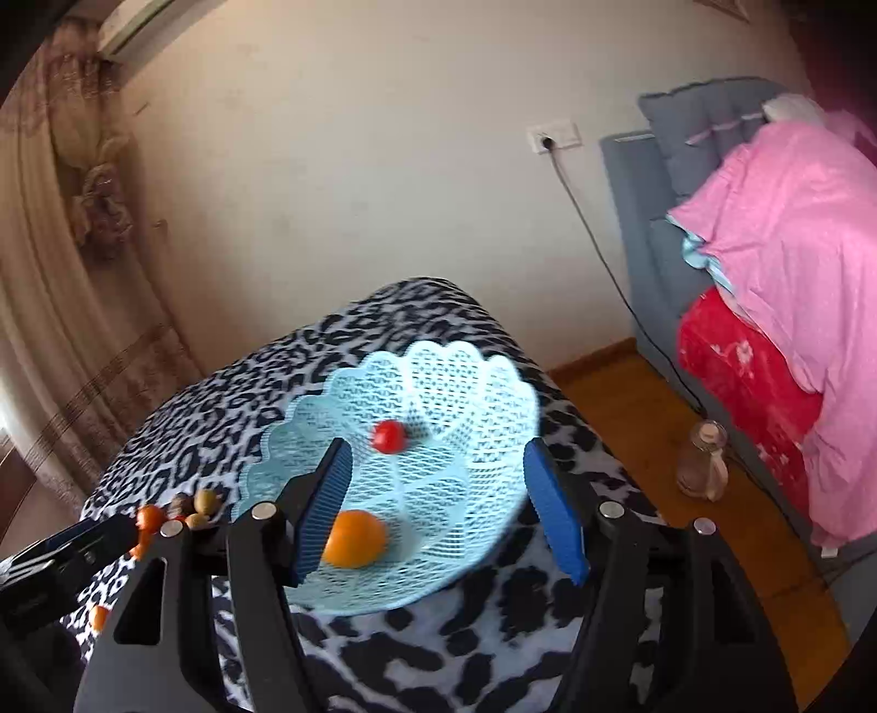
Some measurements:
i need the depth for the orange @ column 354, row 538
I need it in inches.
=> around 6.8 in
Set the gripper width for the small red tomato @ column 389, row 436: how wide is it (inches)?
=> around 1.1 in
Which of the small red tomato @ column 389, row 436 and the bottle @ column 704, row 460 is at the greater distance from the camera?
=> the bottle
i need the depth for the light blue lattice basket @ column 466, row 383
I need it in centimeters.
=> around 25.7 cm
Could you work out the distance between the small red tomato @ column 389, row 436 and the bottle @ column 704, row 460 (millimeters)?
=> around 827 mm
